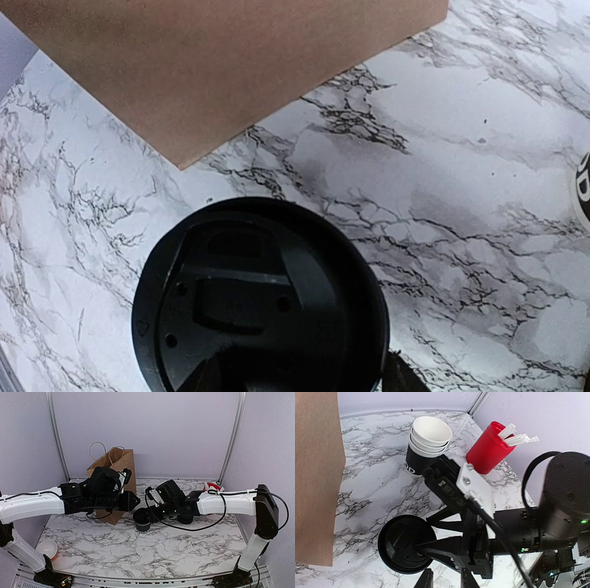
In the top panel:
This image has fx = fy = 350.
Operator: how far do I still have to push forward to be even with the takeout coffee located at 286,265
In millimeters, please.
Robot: 17 millimeters
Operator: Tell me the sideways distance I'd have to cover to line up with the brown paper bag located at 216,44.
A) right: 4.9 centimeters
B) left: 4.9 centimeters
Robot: B) left: 4.9 centimeters
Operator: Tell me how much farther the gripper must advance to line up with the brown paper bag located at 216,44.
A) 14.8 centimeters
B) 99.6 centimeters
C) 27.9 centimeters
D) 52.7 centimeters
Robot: A) 14.8 centimeters
